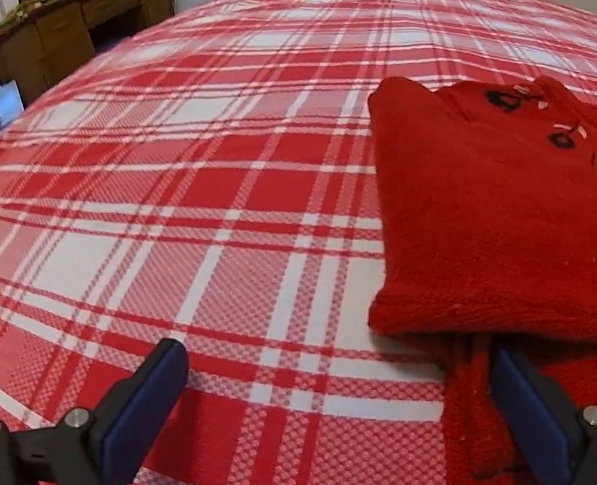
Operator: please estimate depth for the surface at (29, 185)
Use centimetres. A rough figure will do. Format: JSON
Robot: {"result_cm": 22}
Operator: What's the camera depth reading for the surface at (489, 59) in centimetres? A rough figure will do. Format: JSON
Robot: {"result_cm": 29}
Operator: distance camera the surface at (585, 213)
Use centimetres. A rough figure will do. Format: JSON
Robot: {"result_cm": 11}
